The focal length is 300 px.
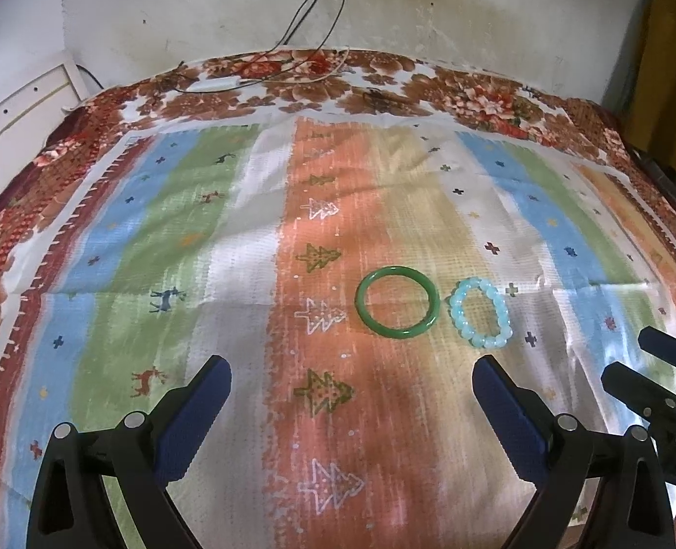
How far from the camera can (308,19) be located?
0.629m

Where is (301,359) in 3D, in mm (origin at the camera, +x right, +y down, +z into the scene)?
(-28, 65, 221)

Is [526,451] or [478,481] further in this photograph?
[478,481]

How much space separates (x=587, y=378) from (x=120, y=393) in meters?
0.417

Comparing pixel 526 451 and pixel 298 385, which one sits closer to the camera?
pixel 526 451

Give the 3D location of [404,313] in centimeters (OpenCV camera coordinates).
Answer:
(5.7, 3.4, 25.3)

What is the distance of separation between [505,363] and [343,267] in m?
0.172

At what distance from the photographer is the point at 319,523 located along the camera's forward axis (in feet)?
0.457

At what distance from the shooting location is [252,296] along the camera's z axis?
25.7 centimetres

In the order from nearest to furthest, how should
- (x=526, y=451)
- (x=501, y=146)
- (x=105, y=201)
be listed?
(x=526, y=451) → (x=105, y=201) → (x=501, y=146)

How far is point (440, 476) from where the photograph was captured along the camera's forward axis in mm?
162

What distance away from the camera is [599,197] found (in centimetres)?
45.2

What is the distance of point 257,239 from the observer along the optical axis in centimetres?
30.1

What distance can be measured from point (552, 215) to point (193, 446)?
19.48 inches

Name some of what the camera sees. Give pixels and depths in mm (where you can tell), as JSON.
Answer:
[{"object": "striped patterned cloth", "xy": [229, 266], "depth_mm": 275}, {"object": "pale blue beaded bracelet", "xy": [480, 314]}, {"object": "solid green bangle", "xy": [397, 302]}]

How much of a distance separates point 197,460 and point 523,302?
1.033 ft

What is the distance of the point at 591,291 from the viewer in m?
0.273

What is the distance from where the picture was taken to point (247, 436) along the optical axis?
17.6 centimetres
